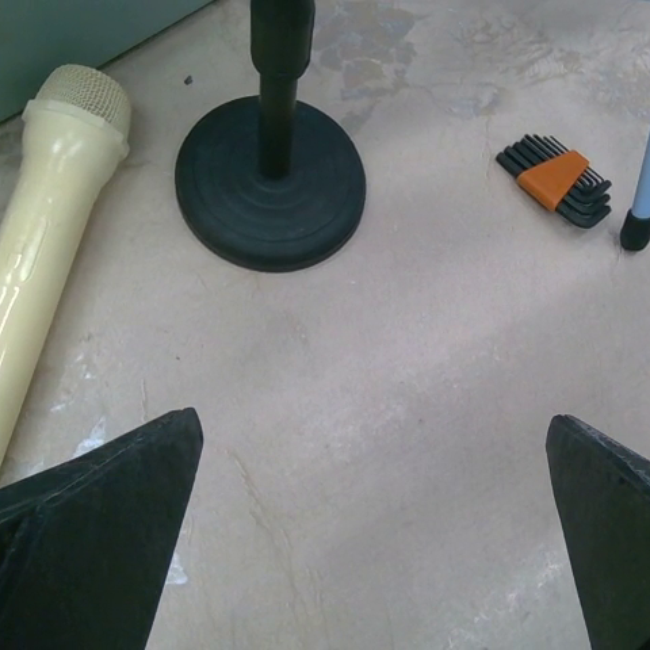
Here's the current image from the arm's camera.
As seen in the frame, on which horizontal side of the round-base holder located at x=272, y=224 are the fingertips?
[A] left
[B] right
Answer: [B]
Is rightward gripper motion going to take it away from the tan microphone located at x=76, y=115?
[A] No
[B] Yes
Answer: [B]
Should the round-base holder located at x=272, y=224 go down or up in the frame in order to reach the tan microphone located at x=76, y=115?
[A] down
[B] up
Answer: [B]
